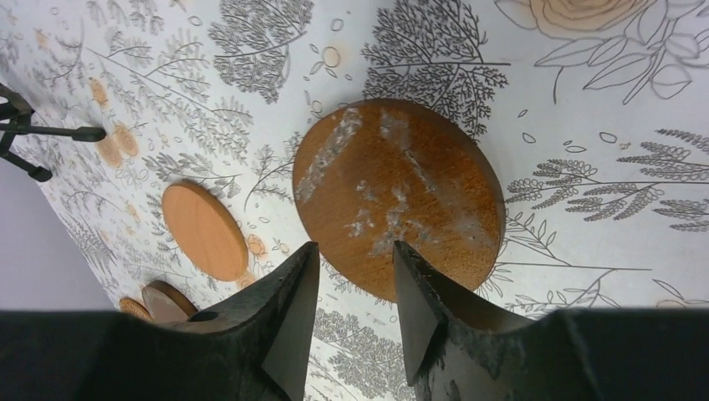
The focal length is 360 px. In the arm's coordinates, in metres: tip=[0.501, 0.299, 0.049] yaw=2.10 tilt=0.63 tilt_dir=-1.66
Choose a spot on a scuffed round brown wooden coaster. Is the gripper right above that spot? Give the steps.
Scuffed round brown wooden coaster: at (401, 196)
Spot straight below the gripper: (389, 215)
Error right in the image ≈ 0.006 m
Error up in the image ≈ 0.013 m
Image right, in the arm's axes = (cos(yaw), sin(yaw)) = (cos(2.10), sin(2.10)) = (-0.505, 0.863)
Image up, in the arm's axes = (-sin(yaw), cos(yaw)) = (-0.863, -0.505)
Move = error right × image right + error up × image up = 0.006 × (-0.505, 0.863) + 0.013 × (-0.863, -0.505) = (-0.014, -0.001) m
Target = tip + move = (0.501, 0.299) + (-0.014, -0.001) = (0.487, 0.298) m
Distance to move = √((-0.014)² + (-0.001)²) = 0.014 m
Lined up (within 0.02 m)? 0.014 < 0.02, so yes
